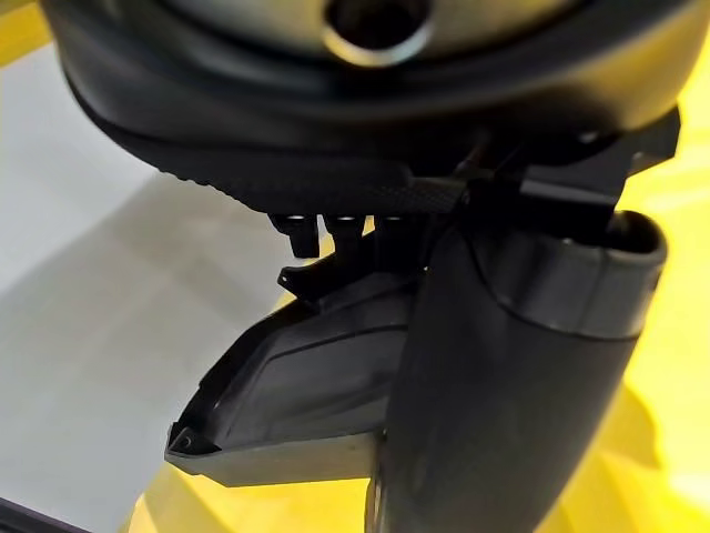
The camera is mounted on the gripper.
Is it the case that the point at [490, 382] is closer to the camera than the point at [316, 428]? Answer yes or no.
Yes

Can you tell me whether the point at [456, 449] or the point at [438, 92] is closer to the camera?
The point at [438, 92]

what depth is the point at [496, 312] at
~0.061 m

